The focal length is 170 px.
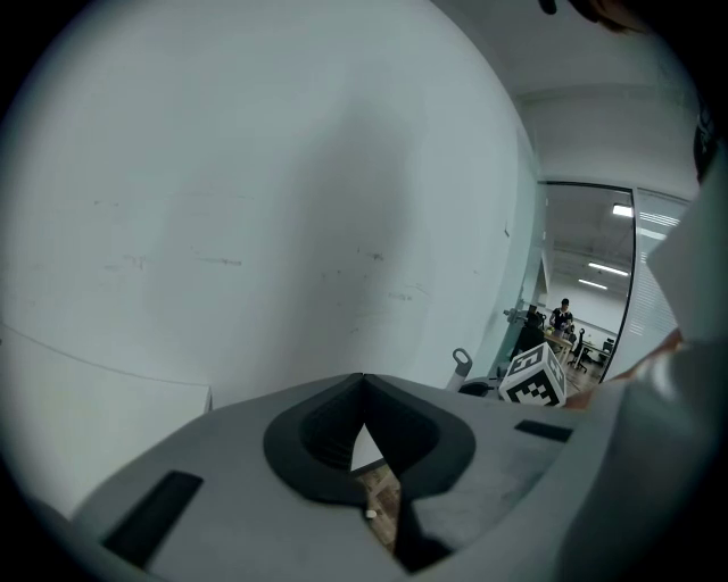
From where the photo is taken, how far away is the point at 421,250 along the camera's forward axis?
436 millimetres

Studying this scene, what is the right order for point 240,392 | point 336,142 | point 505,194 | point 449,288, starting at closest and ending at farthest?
point 336,142 → point 240,392 → point 449,288 → point 505,194

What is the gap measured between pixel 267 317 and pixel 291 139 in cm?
32.0

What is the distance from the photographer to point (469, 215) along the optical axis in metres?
0.515

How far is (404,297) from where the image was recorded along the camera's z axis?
0.446 m

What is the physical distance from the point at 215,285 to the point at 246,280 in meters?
0.053

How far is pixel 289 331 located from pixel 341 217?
0.794ft

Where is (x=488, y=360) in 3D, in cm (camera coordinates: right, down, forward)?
(97.0, 54.8, 112.1)

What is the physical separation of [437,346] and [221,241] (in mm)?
699

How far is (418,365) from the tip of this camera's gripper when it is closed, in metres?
0.547

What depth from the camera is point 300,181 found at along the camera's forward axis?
0.835 feet

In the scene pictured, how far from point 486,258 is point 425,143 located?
0.541 m

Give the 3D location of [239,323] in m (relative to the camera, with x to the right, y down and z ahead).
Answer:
(-0.223, 0.058, 0.265)

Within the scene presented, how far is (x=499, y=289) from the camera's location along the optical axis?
852 mm

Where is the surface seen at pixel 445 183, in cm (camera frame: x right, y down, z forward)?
(23.2, -31.0, 42.1)

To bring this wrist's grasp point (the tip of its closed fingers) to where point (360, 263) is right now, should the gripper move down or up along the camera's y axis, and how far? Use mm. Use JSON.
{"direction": "up", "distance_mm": 112}

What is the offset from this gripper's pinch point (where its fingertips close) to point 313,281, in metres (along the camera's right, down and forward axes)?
(-0.104, -0.072, 0.206)

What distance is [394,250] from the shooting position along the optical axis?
39.0cm

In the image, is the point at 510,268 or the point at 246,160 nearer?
the point at 246,160

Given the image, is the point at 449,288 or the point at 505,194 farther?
the point at 505,194

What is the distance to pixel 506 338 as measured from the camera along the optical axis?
3.670 ft

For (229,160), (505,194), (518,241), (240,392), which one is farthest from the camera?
(518,241)

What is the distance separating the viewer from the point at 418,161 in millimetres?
357

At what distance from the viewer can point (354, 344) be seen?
1.326 feet

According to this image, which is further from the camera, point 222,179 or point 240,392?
point 240,392

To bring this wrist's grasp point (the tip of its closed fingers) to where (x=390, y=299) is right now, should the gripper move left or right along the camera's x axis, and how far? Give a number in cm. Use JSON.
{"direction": "right", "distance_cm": 5.7}

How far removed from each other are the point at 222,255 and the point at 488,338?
131.6 cm
